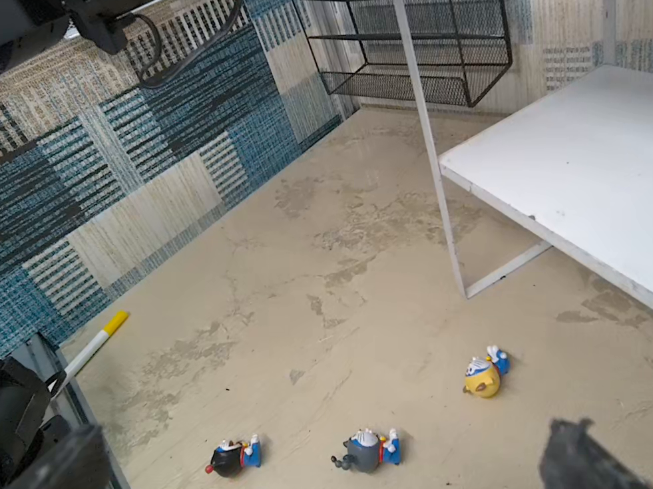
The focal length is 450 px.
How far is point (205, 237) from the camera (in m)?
0.778
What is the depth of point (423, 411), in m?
0.401
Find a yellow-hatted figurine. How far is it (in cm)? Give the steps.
Location: (486, 368)
Edge pixels: (475, 395), (498, 348)
Span in pixels = √((498 − 475)² + (395 − 348)²) = 52 px
Actual span ≈ 4.7 cm
Distance = focal length × actual span ÷ span in pixels = 450 × 4.7 ÷ 52 = 40.7 cm
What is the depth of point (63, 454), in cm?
8.3
